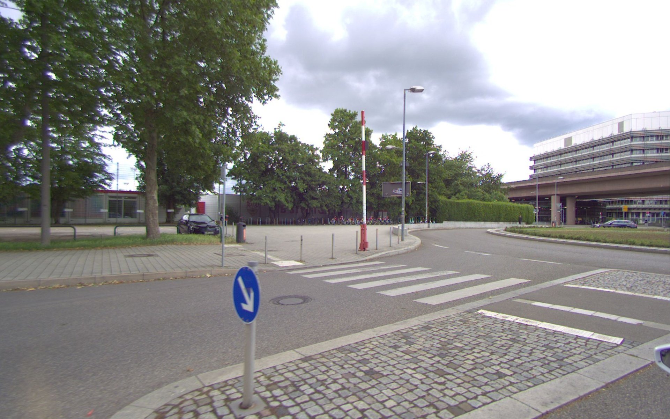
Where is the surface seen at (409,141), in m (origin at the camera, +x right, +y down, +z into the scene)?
(10.72, -10.13, 51.47)

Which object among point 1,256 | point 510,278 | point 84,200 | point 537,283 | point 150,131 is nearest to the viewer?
point 537,283

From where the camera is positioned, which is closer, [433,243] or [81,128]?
[433,243]

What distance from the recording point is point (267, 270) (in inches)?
386

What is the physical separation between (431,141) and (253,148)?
31.2 m

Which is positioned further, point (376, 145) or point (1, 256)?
point (376, 145)

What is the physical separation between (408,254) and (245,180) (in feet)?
92.2

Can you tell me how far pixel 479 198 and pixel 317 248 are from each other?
190ft

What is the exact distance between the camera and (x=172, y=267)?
29.7ft

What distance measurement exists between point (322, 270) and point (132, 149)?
36208 millimetres

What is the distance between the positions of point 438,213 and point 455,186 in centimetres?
1372

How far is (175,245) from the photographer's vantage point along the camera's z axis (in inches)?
556

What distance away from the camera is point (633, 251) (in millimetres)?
14334

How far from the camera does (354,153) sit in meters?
47.0

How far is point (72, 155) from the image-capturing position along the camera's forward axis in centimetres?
3307

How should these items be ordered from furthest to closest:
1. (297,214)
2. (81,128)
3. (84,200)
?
(297,214) > (84,200) > (81,128)

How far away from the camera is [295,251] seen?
13841 mm

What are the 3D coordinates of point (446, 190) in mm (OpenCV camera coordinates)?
(21224, -3968, 66982)

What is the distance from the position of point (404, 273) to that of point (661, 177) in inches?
3323

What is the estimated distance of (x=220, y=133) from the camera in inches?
739

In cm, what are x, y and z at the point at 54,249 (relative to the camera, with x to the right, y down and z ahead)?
(-989, 124, 1199)

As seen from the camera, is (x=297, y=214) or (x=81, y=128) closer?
(x=81, y=128)

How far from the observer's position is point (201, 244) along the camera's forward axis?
49.2 ft
